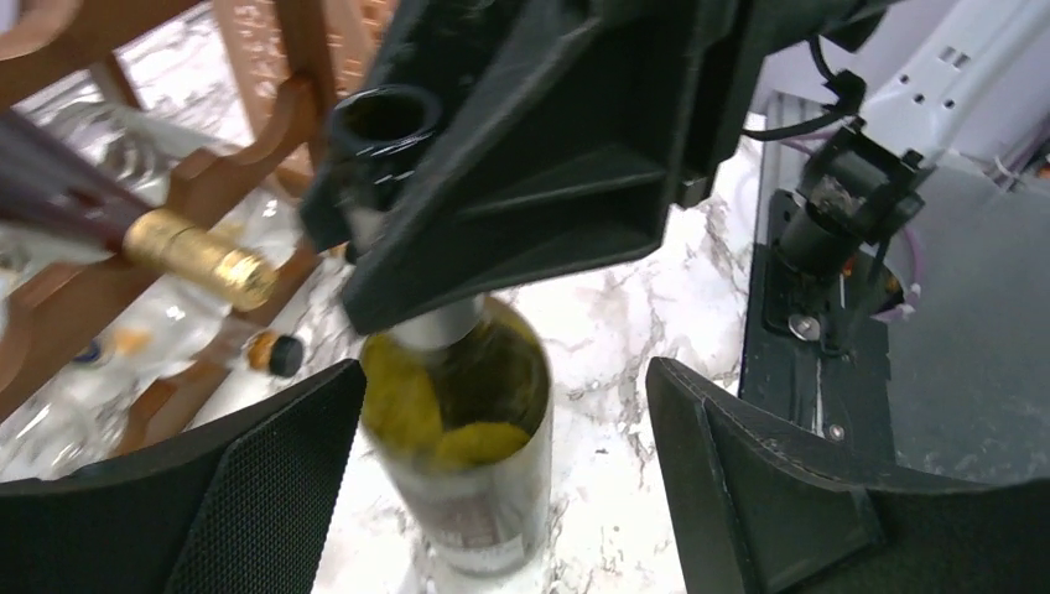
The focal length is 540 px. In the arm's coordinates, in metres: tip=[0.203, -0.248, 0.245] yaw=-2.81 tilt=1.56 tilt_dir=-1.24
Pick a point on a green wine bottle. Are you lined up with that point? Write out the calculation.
Green wine bottle: pixel (457, 395)
Spot straight below the gripper: (496, 427)
Gap right in the image: about -0.014 m
Gap up in the image: about 0.005 m
Image right, in the arm's axes = (cos(yaw), sin(yaw)) = (cos(-2.81), sin(-2.81)) = (-0.946, -0.326)
Image up, in the arm's axes = (-sin(yaw), cos(yaw)) = (0.326, -0.946)
Move = gap right * image right + gap up * image up = -0.014 * (-0.946, -0.326) + 0.005 * (0.326, -0.946) = (0.015, 0.000) m
Target = tip + move = (0.203, -0.248) + (0.015, 0.000) = (0.218, -0.248) m
Distance to move = sqrt(0.015^2 + 0.000^2) = 0.015 m
Lined up (within 0.02 m)? 0.015 < 0.02, so yes
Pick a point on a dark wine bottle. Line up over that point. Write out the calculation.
Dark wine bottle: pixel (60, 197)
Spot straight below the gripper: (496, 427)
Gap right in the image: about -0.214 m
Gap up in the image: about 0.124 m
Image right, in the arm's axes = (cos(yaw), sin(yaw)) = (cos(-2.81), sin(-2.81)) = (-0.946, -0.326)
Image up, in the arm's axes = (-sin(yaw), cos(yaw)) = (0.326, -0.946)
Move = gap right * image right + gap up * image up = -0.214 * (-0.946, -0.326) + 0.124 * (0.326, -0.946) = (0.243, -0.048) m
Target = tip + move = (0.203, -0.248) + (0.243, -0.048) = (0.446, -0.296) m
Distance to move = sqrt(0.243^2 + (-0.048)^2) = 0.248 m
Already lined up (within 0.02 m)? 0.248 >= 0.02, so no
